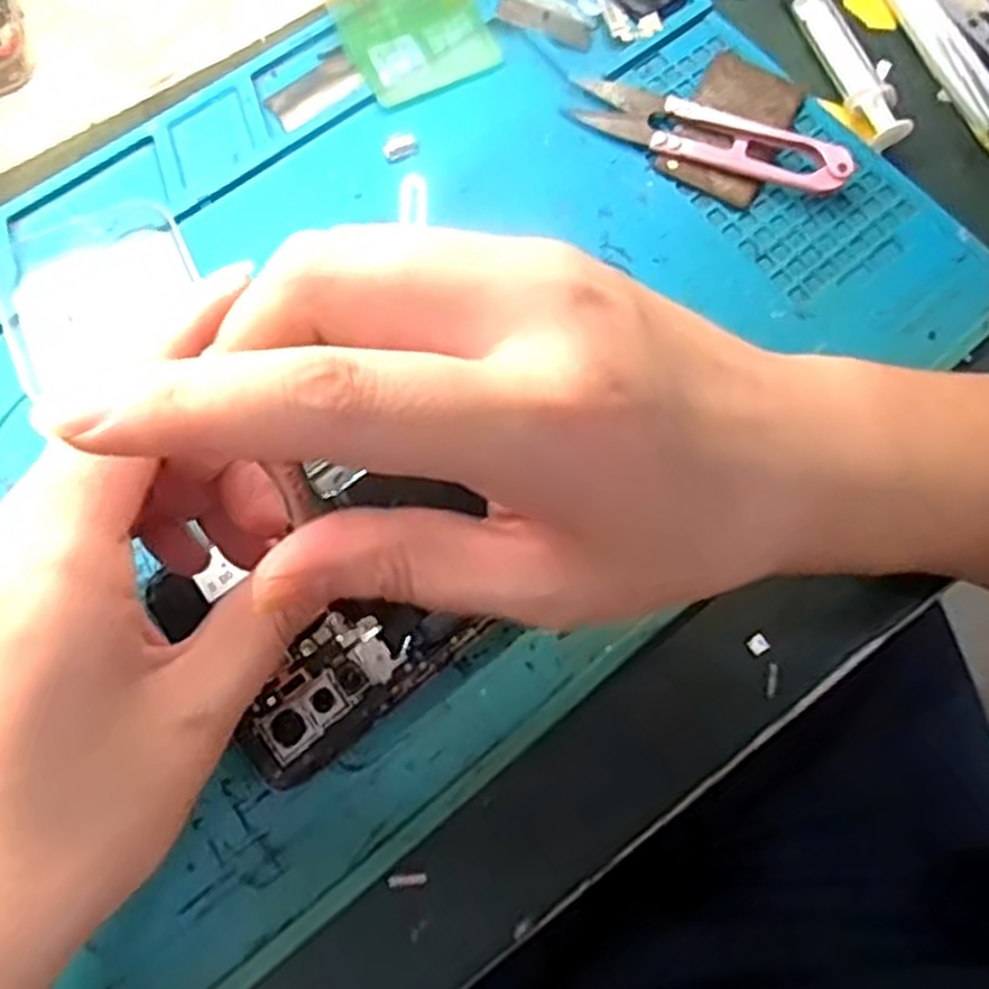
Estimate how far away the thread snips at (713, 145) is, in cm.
32.5
